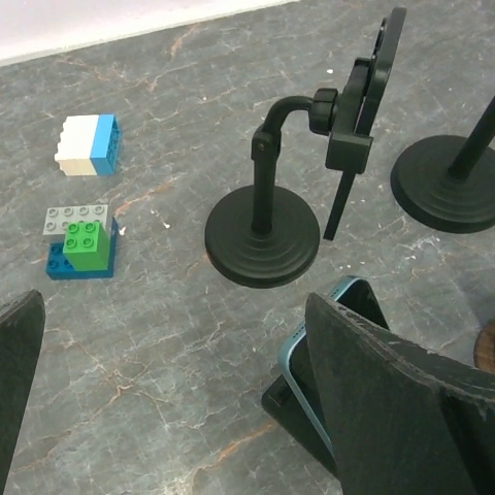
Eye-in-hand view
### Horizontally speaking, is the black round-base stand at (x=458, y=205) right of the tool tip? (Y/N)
Y

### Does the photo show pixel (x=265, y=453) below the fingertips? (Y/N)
Y.

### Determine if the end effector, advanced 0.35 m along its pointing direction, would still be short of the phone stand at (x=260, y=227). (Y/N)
N

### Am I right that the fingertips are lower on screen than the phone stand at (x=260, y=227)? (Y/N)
Y.

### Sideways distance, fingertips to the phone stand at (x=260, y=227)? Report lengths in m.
Just about 0.078 m to the right.

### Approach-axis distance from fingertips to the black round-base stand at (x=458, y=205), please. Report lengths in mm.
216 mm along the approach axis.

